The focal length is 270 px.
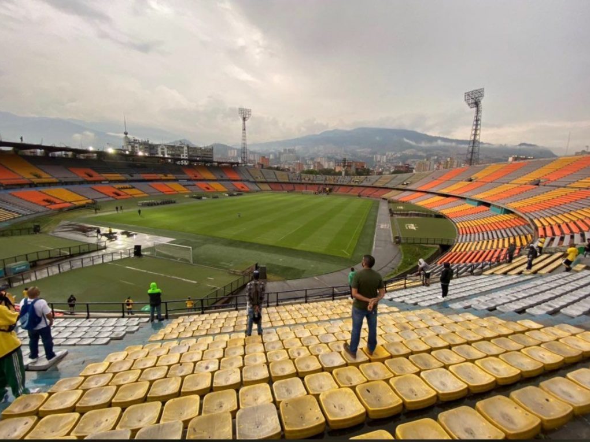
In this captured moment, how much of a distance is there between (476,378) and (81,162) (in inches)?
2998

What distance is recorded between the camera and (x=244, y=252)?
24.7m

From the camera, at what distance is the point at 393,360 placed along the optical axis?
4447mm

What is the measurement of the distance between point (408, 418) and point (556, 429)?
1.54 metres

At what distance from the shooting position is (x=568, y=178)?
38.1 metres

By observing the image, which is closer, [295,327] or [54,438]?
[54,438]

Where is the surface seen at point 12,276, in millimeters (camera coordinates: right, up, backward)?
(-18679, -3689, -17873)

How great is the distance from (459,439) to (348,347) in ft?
8.01

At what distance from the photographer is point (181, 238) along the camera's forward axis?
28453mm

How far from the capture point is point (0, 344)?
4.22m

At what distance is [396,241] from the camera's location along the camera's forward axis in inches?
1156

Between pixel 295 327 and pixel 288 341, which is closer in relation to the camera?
pixel 288 341

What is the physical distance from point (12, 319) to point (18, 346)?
562mm

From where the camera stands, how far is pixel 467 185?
183 ft

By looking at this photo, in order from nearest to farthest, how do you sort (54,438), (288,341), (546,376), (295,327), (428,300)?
1. (54,438)
2. (546,376)
3. (288,341)
4. (295,327)
5. (428,300)

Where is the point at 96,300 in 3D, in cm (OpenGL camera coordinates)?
(-1134, -457, -1543)

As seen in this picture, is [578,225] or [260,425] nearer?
[260,425]

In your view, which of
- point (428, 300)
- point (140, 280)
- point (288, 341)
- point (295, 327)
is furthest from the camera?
point (140, 280)

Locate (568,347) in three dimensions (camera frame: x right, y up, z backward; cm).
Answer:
(463, -215, -458)

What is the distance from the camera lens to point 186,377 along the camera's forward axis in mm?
4291

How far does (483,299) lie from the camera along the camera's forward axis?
8.79 meters

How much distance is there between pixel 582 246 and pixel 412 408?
2011 centimetres

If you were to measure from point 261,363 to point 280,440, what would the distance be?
6.79 ft
